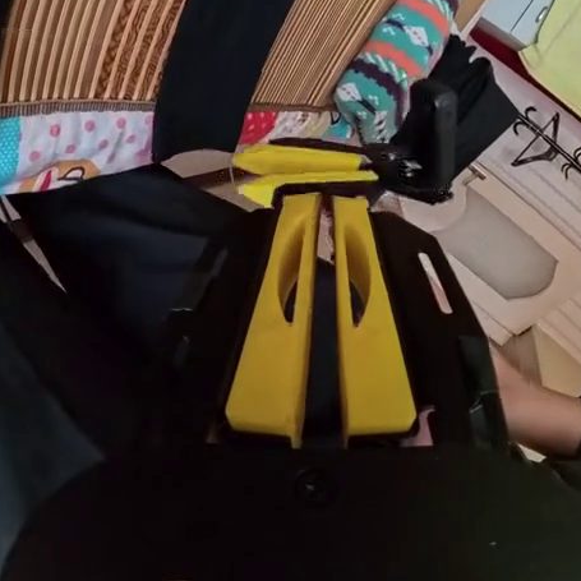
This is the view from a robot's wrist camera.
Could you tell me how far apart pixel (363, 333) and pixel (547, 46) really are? 74.1 in
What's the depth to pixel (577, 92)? 46.2 in
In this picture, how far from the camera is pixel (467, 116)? 24.8 in
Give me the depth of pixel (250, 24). 9.7 in
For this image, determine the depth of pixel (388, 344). 3.1 in
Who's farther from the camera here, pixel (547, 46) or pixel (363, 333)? pixel (547, 46)
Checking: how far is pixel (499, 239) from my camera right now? 72.6 in
